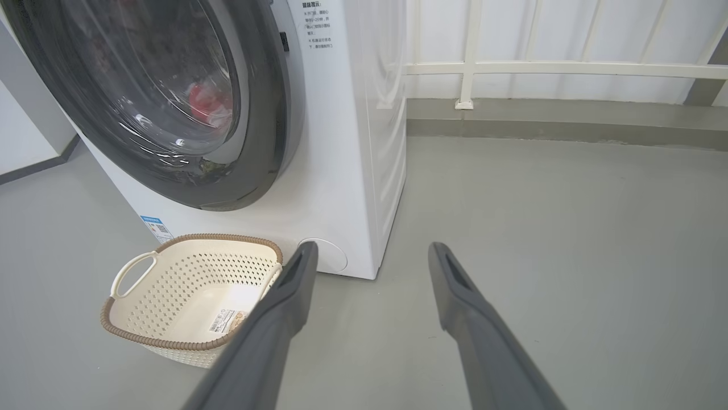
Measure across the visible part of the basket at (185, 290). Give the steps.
Actual span ≈ 23.1 cm
Edges: (144, 346), (228, 234)
Span in the image = √((228 − 144)² + (346 − 234)²) = 140 px
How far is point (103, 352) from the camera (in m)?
0.528
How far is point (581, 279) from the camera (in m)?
0.540
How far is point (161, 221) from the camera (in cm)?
64.1
